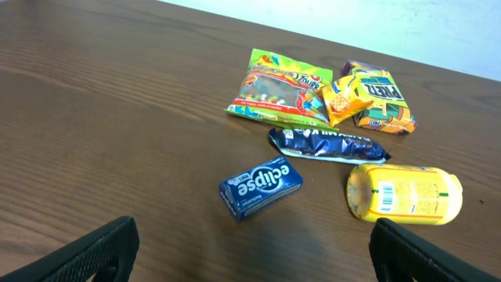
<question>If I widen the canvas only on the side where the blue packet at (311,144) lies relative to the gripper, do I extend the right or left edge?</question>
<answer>right</answer>
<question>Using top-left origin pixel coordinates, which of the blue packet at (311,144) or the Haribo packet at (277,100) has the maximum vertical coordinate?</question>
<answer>the blue packet</answer>
